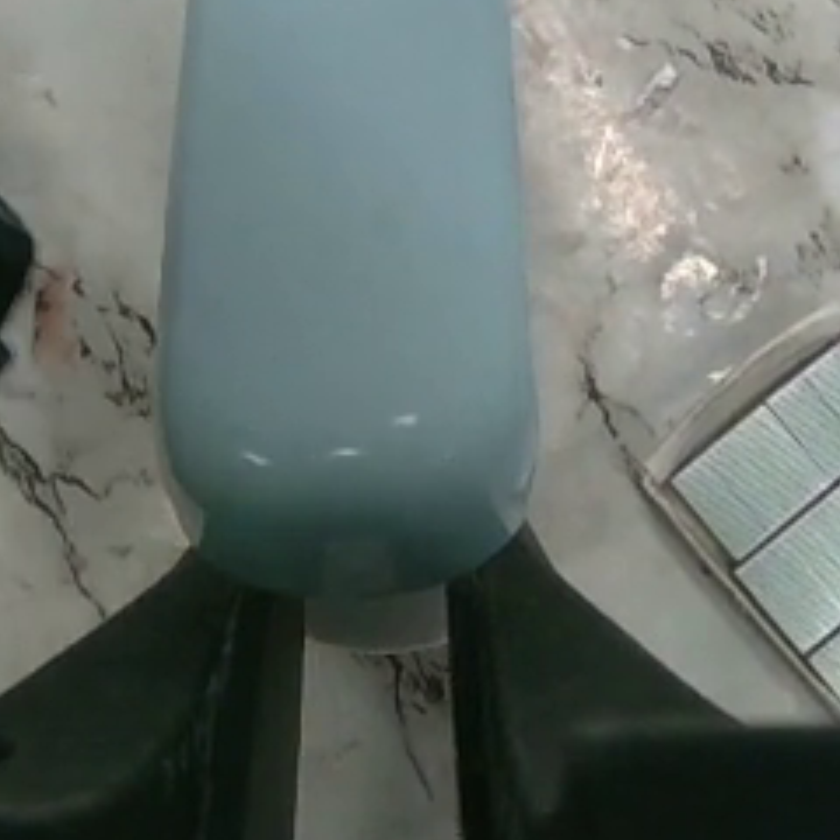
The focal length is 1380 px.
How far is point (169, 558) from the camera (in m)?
0.172
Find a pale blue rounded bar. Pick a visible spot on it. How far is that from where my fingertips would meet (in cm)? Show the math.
Where the fingertips would meet: at (380, 497), depth ≈ 14.9 cm
Pale blue rounded bar: at (344, 404), depth ≈ 9.6 cm
Forward = object depth − fingertip depth = 9.6 − 14.9 = -5.3 cm
Right of the fingertips ≈ 0.0 cm
Down from the fingertips ≈ -1.3 cm
Straight-line distance = √(forward² + right² + down²) = √((-5.3)² + 0.0² + (-1.3)²) = 5.5 cm
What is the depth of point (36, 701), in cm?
8.6
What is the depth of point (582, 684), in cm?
8.7
